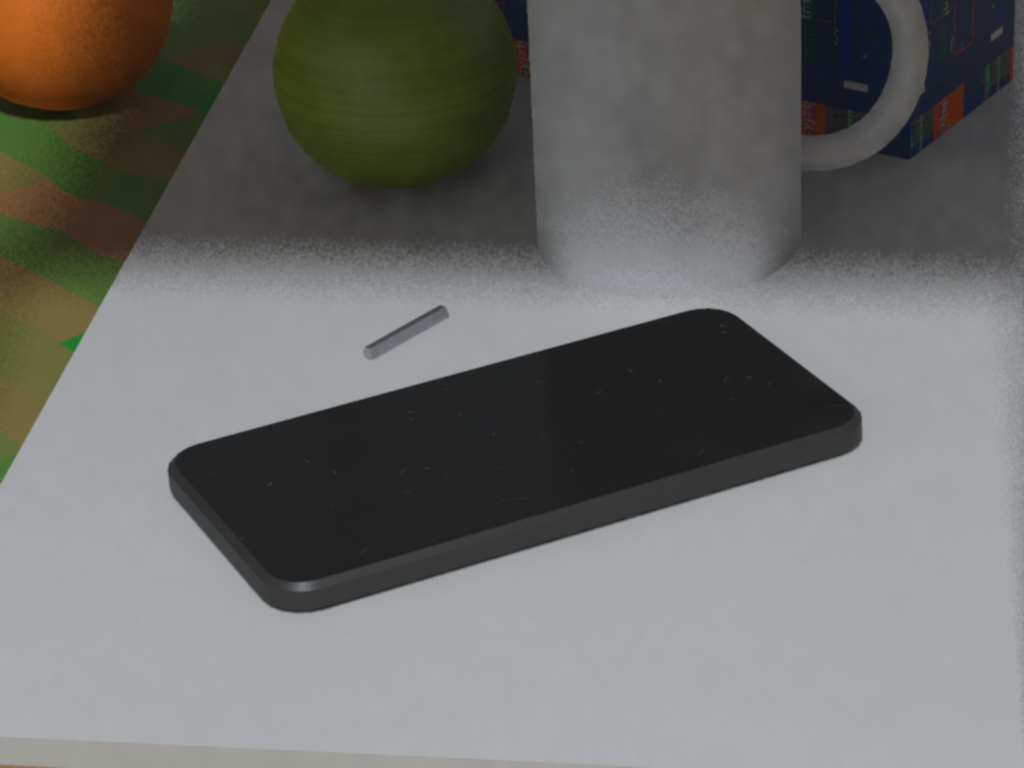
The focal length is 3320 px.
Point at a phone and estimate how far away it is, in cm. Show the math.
Position in the image: (507, 457)
Opposite edges: (211, 539), (814, 375)
Size in pixels = √((814 − 211)² + (539 − 375)²) = 625 px
Actual size ≈ 16.1 cm
Depth = focal length × actual size ÷ size in pixels = 3320 × 16.1 ÷ 625 = 85.5 cm
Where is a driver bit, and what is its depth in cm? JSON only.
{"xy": [405, 332], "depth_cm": 88.0}
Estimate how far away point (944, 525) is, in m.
0.79
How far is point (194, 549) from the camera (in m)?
0.79
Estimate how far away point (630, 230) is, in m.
0.89
